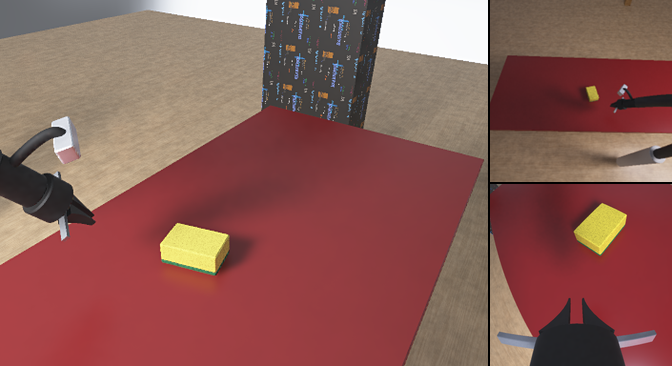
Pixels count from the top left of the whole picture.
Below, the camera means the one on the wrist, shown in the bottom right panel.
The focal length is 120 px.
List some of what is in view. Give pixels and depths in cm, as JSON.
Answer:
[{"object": "sponge", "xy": [600, 228], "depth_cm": 21.5}]

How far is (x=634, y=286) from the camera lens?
21.4 cm

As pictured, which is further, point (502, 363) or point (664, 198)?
point (502, 363)

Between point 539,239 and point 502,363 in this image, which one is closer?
point 539,239

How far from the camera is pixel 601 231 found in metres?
0.21

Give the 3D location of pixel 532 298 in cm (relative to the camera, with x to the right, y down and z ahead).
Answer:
(-10.1, 5.0, 24.3)

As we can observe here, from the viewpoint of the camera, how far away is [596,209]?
0.23 m

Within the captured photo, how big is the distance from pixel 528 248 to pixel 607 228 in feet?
0.63

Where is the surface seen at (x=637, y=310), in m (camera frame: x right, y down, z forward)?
(0.101, 0.064, 0.201)

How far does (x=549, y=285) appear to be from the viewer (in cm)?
24.4

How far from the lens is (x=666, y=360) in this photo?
16.0 centimetres

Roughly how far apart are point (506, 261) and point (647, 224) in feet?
1.18

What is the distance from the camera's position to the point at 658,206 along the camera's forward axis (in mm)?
250

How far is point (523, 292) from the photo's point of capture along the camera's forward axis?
25.1cm

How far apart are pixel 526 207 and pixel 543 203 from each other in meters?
0.07

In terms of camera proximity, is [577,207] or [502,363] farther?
[502,363]

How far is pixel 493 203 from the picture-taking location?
0.41 meters

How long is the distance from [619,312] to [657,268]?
116 millimetres
